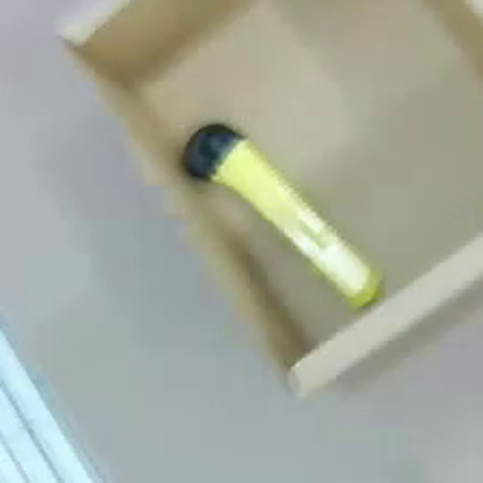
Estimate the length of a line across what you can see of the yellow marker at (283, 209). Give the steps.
Actual span ≈ 14.5 cm
Endpoints: (192, 137), (381, 287)
Span in the image = √((381 - 192)² + (287 - 137)²) = 241 px
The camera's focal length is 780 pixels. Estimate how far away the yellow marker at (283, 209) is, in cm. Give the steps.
Distance = focal length · actual span / span in the image = 780 · 14.5 / 241 = 46.9 cm
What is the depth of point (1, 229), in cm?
52.4
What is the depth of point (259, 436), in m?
0.474
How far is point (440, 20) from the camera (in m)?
0.423
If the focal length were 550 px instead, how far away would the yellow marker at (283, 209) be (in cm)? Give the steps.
Distance = focal length · actual span / span in the image = 550 · 14.5 / 241 = 33.1 cm
